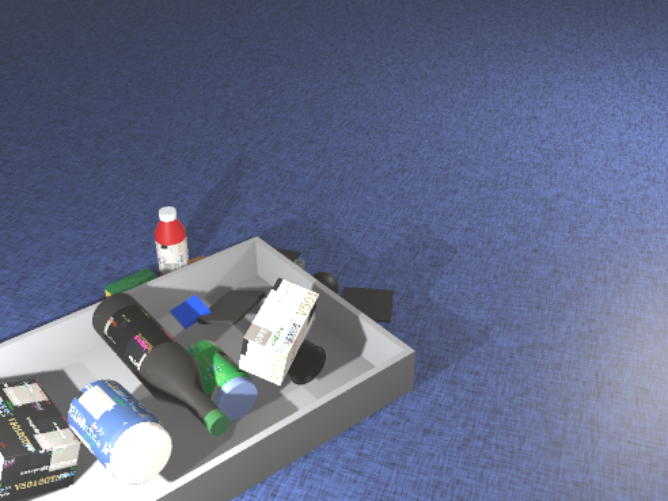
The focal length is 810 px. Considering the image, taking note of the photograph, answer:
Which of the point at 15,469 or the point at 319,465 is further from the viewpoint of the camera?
the point at 319,465

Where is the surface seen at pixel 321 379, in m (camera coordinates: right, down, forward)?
(-0.020, 0.195, 1.239)

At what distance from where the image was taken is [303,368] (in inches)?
49.14

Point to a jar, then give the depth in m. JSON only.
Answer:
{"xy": [120, 432], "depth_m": 0.963}

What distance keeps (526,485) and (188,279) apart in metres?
0.628

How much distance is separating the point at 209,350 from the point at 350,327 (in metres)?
0.230

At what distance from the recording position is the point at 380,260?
151.2 centimetres

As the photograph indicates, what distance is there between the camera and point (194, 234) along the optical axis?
158.8cm

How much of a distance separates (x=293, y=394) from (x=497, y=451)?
301mm

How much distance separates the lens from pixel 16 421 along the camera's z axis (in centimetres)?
104.4

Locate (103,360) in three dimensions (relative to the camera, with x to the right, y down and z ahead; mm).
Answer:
(-362, 173, 1273)

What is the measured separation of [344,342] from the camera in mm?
1310

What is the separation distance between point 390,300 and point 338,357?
0.173m

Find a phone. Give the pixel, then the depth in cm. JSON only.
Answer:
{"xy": [231, 307], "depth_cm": 131.8}

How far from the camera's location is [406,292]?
1.428 metres

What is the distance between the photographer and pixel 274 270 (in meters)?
1.411

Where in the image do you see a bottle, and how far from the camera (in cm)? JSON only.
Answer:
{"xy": [156, 359], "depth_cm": 111.3}

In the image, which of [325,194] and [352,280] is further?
[325,194]

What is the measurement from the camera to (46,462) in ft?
3.349

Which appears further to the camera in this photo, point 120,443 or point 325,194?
point 325,194
